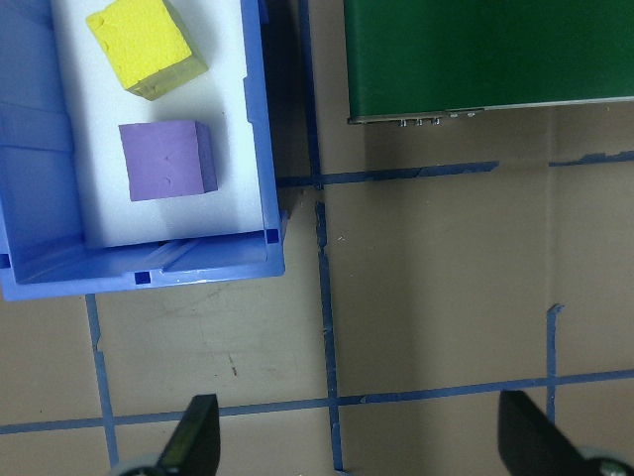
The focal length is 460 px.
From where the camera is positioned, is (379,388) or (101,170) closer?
(101,170)

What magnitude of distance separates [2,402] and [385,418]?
1.343 ft

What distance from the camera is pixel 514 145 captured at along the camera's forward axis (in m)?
0.458

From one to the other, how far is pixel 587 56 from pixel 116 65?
1.248ft

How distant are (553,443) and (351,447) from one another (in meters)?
0.432

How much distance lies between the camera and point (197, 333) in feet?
1.569

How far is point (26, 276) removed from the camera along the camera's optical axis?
1.100ft

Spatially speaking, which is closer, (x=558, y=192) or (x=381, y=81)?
(x=381, y=81)

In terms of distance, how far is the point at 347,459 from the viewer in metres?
0.505

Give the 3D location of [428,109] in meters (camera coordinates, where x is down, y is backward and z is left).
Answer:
(-0.108, -0.383, -0.090)

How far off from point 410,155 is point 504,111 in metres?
0.102

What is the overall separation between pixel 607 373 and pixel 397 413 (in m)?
0.233

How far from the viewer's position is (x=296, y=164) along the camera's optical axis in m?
0.455

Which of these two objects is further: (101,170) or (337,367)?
(337,367)

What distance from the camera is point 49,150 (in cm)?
37.7

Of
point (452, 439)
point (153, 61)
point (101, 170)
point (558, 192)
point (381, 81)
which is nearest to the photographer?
point (153, 61)

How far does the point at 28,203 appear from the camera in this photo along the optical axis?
346mm

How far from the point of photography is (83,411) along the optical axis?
1.600ft

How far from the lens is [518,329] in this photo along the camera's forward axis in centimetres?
48.8

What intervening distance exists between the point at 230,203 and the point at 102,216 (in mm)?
118

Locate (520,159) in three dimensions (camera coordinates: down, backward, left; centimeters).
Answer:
(-8.0, -46.1, -20.1)

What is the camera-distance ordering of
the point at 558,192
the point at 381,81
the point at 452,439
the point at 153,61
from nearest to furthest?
the point at 153,61 → the point at 381,81 → the point at 558,192 → the point at 452,439

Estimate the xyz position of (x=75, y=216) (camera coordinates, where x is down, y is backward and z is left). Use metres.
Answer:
(-0.020, -0.411, 0.220)
